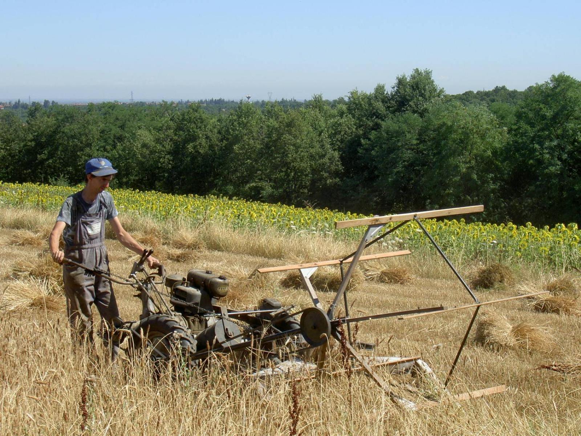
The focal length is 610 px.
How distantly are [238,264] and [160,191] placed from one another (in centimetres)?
5241

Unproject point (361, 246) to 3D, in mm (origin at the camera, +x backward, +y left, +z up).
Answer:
(-3814, -442, -181)

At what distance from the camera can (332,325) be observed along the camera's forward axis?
3.74 m

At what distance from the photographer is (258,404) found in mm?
3869

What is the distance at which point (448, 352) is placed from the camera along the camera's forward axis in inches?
226

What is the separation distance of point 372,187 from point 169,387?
47453mm

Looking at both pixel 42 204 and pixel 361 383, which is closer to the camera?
pixel 361 383

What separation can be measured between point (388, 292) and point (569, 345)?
9.95ft

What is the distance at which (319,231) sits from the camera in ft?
42.3

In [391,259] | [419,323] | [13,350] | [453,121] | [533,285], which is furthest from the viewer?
[453,121]

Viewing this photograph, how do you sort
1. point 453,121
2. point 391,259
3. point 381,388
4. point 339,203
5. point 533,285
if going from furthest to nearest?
1. point 339,203
2. point 453,121
3. point 391,259
4. point 533,285
5. point 381,388

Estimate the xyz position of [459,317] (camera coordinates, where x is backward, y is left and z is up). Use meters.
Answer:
(-7.30, -2.03, -1.19)

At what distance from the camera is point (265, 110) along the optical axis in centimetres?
6581

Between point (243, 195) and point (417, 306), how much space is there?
47.7 m

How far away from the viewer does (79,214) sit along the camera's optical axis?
516cm

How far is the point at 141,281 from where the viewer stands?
16.7 feet

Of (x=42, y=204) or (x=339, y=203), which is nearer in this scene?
(x=42, y=204)

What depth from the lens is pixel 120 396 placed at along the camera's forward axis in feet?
12.9

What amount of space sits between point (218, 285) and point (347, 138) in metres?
52.1

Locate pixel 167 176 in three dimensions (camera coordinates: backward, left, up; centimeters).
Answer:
(-6284, 1263, 425)

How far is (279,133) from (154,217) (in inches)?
1575

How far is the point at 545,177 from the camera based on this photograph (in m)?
38.4

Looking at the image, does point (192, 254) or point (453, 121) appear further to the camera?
point (453, 121)
